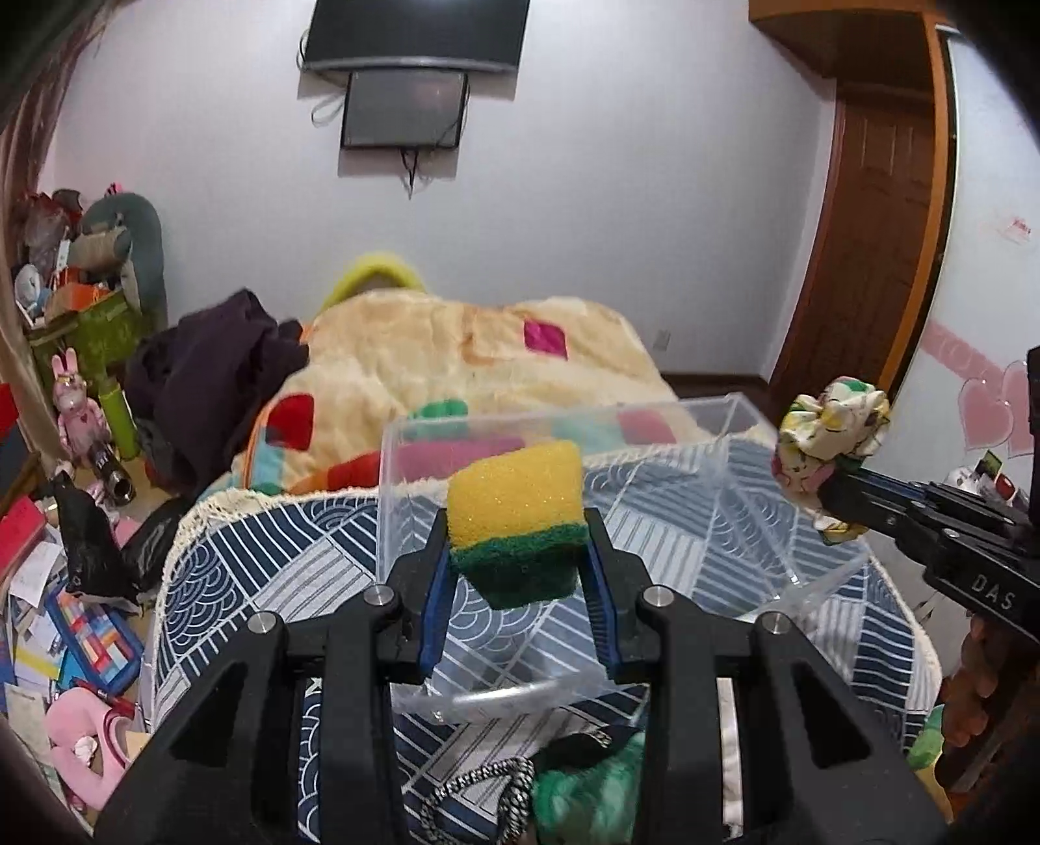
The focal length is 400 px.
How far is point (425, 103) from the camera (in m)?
0.958
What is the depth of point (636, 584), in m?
0.082
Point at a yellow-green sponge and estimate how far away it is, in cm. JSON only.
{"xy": [518, 532], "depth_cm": 9.0}
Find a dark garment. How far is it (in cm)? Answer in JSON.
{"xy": [200, 379], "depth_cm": 44.3}
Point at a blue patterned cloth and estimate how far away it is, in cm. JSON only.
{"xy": [716, 544], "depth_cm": 25.2}
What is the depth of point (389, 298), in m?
0.719
